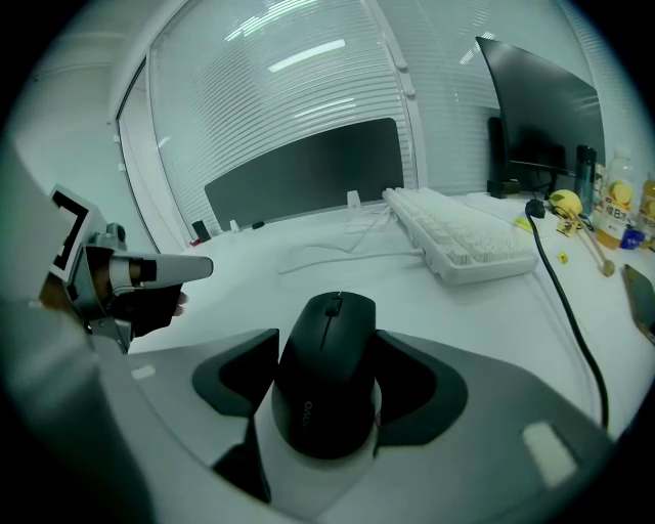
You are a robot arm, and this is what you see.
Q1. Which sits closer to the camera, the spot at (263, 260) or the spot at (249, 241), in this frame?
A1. The spot at (263, 260)

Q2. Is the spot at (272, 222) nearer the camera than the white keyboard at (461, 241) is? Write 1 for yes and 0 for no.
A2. 0

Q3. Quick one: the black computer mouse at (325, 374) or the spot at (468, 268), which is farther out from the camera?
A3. The spot at (468, 268)

